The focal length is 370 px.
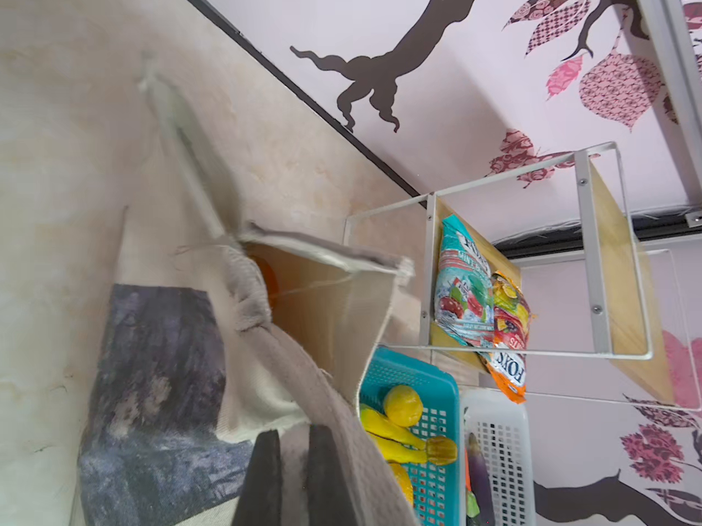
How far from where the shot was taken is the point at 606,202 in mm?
452

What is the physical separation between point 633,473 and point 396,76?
0.775 meters

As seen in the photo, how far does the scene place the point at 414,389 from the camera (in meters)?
0.633

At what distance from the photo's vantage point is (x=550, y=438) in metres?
0.869

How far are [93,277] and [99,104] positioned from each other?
7.04 inches

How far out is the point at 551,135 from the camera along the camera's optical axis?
2.342 feet

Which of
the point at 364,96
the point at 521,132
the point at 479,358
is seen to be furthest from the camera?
the point at 521,132

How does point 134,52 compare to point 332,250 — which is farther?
point 134,52

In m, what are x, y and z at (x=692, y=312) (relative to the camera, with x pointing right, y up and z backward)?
(0.610, -0.081, -0.806)

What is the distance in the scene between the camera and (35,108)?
1.025ft

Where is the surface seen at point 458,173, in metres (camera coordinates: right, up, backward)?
(0.220, 0.181, -0.835)

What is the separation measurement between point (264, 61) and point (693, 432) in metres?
0.925

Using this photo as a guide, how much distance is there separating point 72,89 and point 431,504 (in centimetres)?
69.4

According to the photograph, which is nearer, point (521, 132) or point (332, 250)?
point (332, 250)

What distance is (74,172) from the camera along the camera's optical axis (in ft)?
1.096

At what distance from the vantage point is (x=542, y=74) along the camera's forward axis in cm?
60.1

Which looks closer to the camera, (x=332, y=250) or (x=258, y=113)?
(x=332, y=250)

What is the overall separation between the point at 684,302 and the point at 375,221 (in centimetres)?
59.6

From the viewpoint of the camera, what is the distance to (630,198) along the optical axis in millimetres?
849

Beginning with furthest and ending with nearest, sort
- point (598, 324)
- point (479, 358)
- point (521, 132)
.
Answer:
point (521, 132)
point (479, 358)
point (598, 324)

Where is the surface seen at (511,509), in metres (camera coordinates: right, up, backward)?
(0.291, -0.433, -0.792)

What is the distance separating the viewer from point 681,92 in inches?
22.05

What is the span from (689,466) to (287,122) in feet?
2.784
